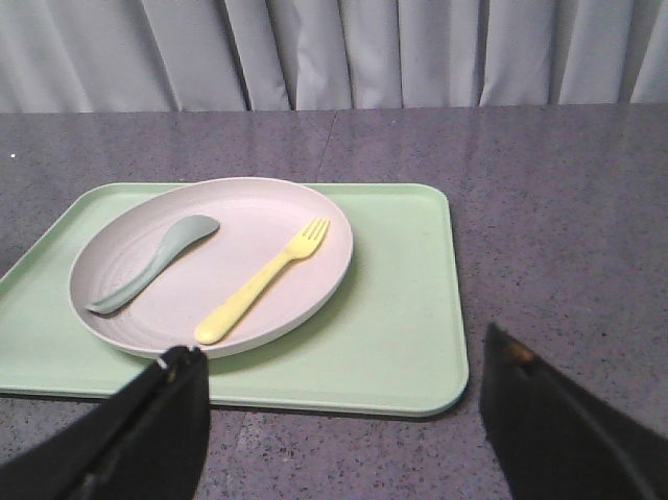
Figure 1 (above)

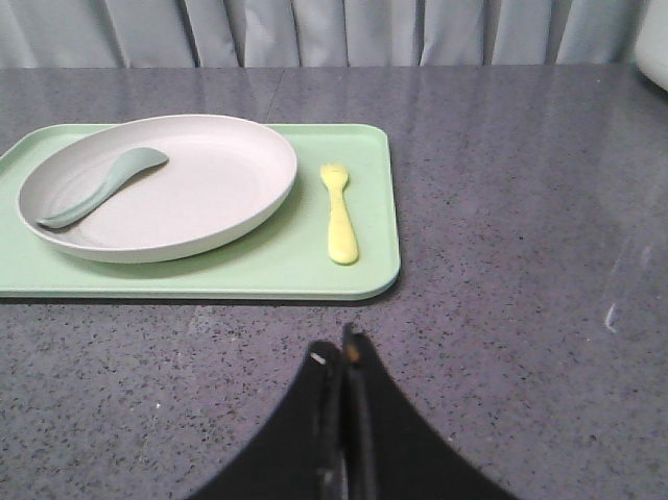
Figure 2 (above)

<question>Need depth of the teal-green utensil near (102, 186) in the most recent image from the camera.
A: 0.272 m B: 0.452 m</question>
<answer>B: 0.452 m</answer>
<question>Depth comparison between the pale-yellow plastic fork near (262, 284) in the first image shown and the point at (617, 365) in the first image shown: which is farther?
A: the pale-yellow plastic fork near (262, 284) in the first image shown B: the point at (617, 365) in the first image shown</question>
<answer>A: the pale-yellow plastic fork near (262, 284) in the first image shown</answer>
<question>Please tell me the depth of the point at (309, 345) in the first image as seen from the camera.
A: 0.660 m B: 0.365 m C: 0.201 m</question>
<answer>B: 0.365 m</answer>
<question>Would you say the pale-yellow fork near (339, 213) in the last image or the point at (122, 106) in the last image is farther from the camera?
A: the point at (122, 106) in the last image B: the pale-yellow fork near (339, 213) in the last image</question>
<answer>A: the point at (122, 106) in the last image</answer>
